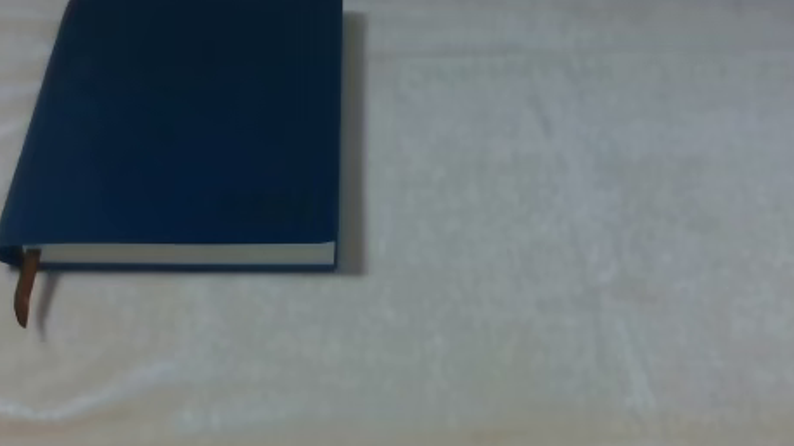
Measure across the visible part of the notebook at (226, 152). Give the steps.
Physical span ≈ 15.6 cm
Endpoints: (22, 154), (340, 151)
Apparent span = √((340 - 22)² + (154 - 151)²) = 318 px
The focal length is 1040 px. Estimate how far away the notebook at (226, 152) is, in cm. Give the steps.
Distance from the camera = focal length × physical span / apparent span = 1040 × 15.6 / 318 = 51.0 cm
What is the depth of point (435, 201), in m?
0.527
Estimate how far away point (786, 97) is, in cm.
58.5
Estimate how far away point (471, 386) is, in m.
0.454
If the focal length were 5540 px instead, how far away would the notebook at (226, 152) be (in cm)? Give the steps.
Distance from the camera = focal length × physical span / apparent span = 5540 × 15.6 / 318 = 271.8 cm
